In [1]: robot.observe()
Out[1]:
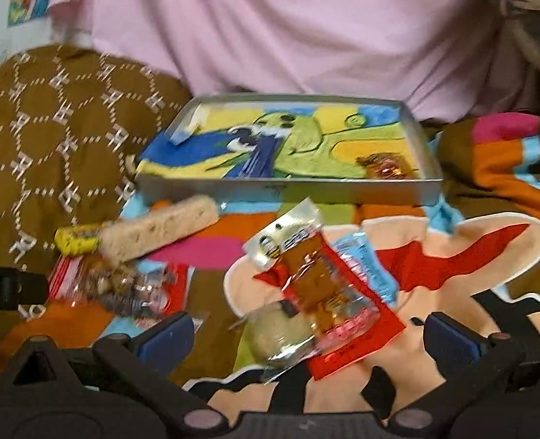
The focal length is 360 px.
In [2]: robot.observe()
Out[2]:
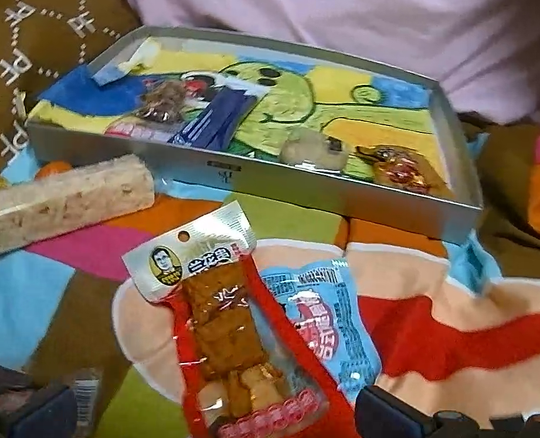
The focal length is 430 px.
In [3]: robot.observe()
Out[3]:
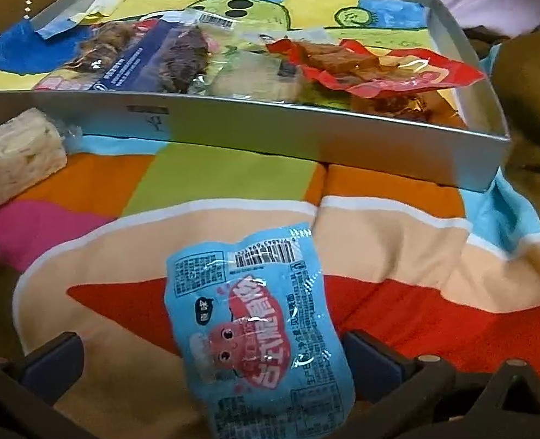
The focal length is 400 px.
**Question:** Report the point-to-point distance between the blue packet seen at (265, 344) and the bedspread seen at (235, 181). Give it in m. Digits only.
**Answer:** 0.084

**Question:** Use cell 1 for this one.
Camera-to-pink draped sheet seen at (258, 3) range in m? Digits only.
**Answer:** 0.537

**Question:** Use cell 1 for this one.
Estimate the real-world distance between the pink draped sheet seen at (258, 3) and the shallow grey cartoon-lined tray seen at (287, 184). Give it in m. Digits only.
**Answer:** 0.371

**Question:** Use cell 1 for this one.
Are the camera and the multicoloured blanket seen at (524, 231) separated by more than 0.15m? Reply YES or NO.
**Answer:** YES.

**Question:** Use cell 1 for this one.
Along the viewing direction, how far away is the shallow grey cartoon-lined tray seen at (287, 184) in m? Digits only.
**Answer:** 0.381

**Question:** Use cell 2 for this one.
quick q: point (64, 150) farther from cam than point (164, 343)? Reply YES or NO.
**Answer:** YES.

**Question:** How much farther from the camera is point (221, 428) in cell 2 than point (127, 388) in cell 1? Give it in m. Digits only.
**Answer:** 0.130

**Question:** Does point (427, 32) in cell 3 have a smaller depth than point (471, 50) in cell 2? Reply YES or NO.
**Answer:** YES.

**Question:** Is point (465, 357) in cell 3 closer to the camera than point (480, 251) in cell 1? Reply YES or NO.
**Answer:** YES.

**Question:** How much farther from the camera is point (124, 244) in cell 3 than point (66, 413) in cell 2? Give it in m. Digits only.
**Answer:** 0.072

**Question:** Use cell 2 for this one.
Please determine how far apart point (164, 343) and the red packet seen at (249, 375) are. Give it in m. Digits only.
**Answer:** 0.054

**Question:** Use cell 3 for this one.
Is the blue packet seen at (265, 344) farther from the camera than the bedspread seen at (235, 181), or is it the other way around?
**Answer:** bedspread

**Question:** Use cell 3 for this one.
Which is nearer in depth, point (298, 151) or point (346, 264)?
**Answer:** point (346, 264)

